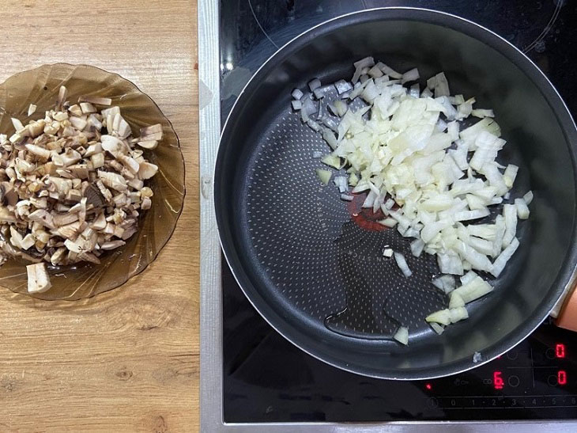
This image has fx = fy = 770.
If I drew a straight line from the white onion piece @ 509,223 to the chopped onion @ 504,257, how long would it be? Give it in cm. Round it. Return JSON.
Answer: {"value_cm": 3}
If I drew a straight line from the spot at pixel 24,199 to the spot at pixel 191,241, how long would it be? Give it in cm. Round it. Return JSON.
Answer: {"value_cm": 13}
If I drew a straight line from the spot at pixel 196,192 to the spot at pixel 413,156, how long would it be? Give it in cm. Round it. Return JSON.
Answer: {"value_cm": 17}
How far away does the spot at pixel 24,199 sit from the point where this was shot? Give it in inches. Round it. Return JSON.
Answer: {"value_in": 22}
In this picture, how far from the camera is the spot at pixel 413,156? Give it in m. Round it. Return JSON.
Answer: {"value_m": 0.61}
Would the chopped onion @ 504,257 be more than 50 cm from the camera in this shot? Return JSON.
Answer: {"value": true}
